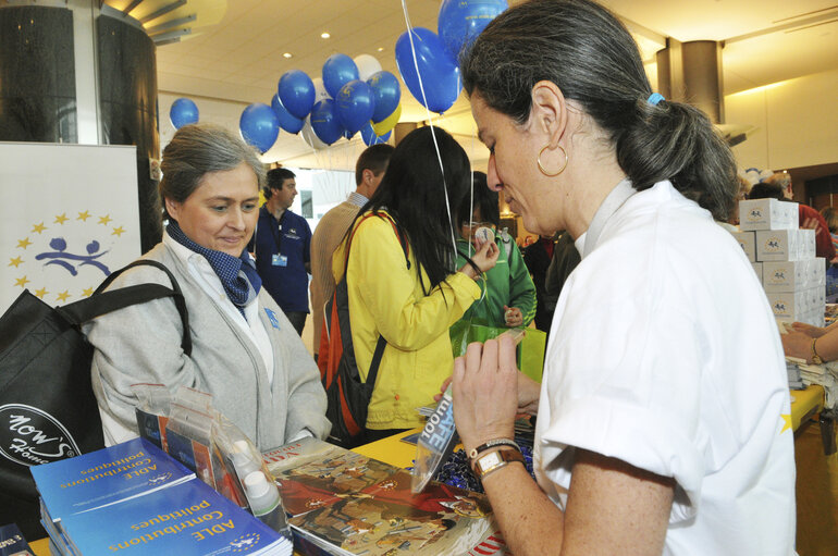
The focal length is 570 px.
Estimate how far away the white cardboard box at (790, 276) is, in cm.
288.3
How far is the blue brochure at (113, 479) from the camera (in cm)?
78.3
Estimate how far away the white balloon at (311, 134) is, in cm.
535.5
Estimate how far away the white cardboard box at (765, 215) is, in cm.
298.6
